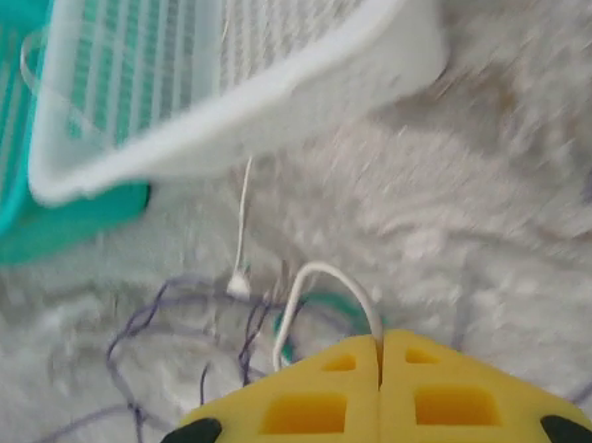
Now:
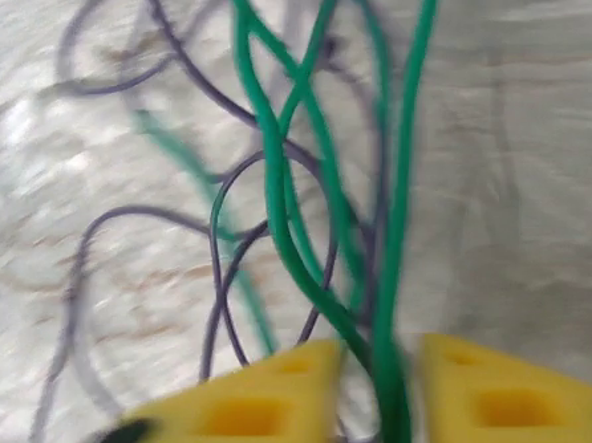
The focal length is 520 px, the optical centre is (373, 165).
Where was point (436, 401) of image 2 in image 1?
on the gripper
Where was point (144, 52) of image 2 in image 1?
[581, 242]
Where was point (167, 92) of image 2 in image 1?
out of view
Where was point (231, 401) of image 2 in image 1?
on the gripper
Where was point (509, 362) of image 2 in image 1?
on the gripper
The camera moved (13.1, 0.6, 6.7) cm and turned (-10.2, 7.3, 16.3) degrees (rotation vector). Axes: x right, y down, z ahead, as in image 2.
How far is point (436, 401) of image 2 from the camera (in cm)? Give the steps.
In image 1: it moves with the camera, so can't triangulate
Depth ≈ 6.8 cm
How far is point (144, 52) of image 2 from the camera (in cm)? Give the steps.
In image 1: (581, 242)
Lens distortion: small
Corrected for the turn = (581, 242) rotated by (10.2, -7.3, -16.3) degrees = (508, 99)
Parallax in x = 508 - 144 = 364 px
Pixels from centre = 508 - 373 = 135 px
Depth = (focal length × move right - pixels from centre × move ahead) / parallax = (520 × 13.1 - 135 × 6.7) / 364 = (6812 - 904.5) / 364 = 5907.5 / 364 = 16.2 cm
